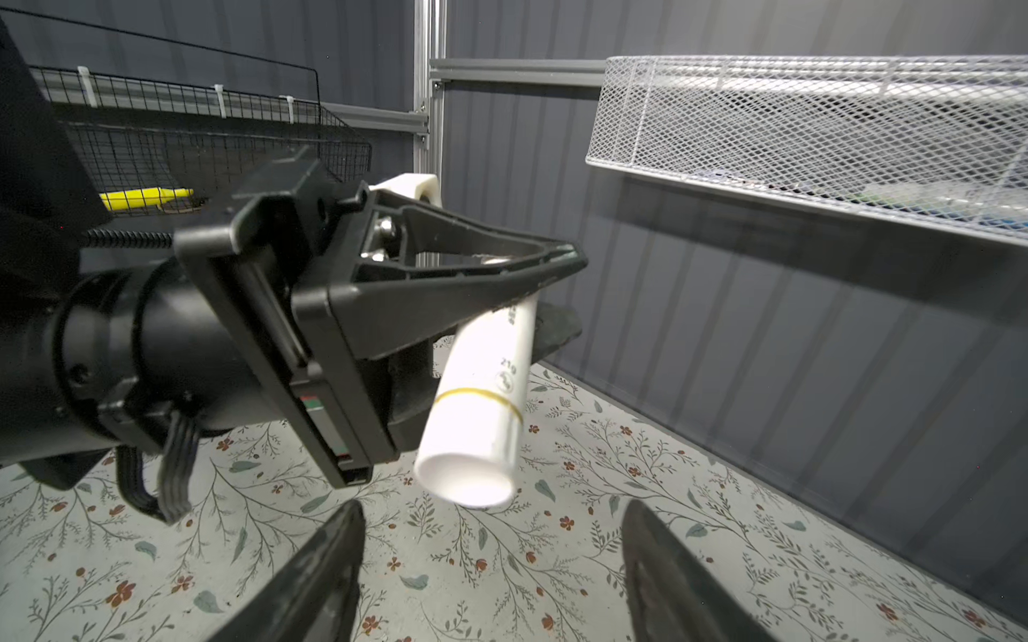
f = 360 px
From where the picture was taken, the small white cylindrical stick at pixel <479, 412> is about 0.086 meters away.
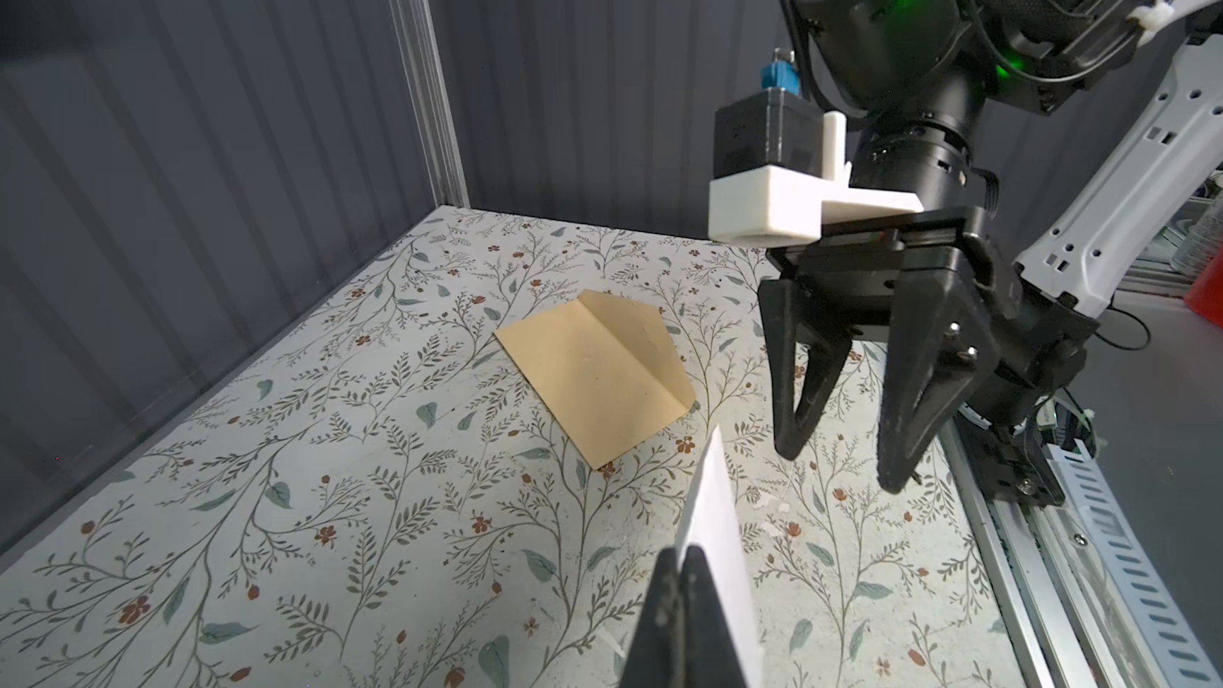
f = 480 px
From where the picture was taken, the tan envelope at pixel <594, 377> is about 0.505 meters away.
